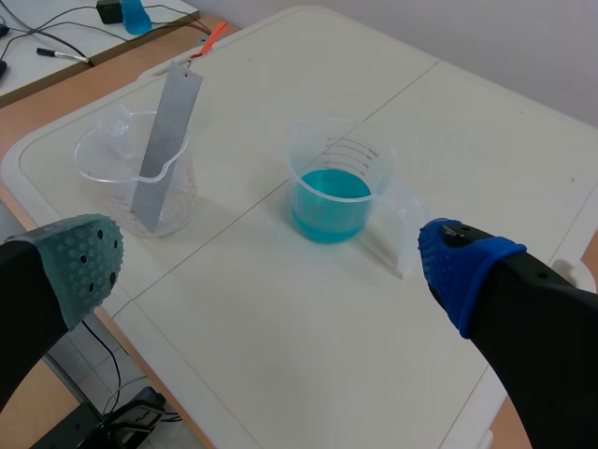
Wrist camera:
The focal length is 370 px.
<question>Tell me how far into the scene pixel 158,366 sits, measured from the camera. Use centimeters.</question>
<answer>28.5 cm.</answer>
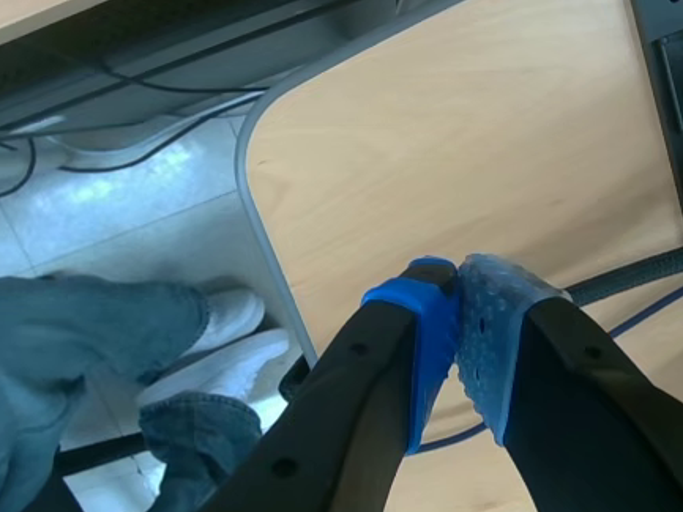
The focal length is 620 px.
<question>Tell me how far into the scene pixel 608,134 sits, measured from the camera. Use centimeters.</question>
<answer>34.7 cm.</answer>
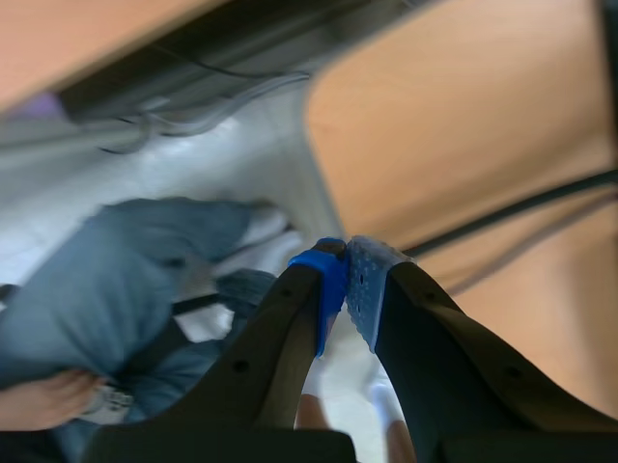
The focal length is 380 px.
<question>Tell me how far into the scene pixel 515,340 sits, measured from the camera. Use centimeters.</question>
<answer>39.4 cm.</answer>
